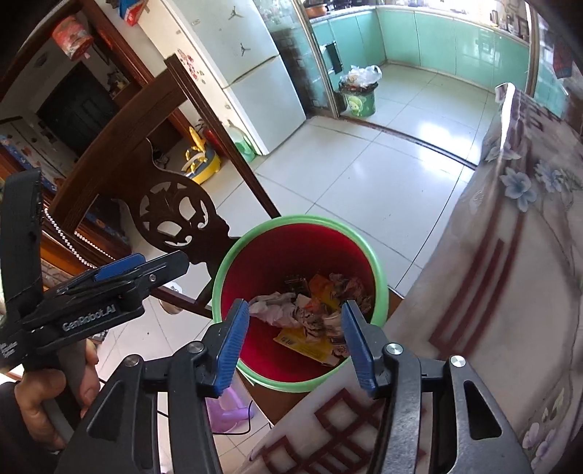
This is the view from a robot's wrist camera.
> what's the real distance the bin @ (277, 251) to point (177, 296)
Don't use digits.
twelve inches
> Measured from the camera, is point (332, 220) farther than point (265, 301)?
no
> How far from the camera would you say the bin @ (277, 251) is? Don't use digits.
fifteen inches
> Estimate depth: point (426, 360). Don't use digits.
three inches
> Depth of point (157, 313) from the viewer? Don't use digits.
fifty inches
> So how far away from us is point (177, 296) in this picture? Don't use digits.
twenty inches
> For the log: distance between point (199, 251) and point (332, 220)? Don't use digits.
thirteen inches
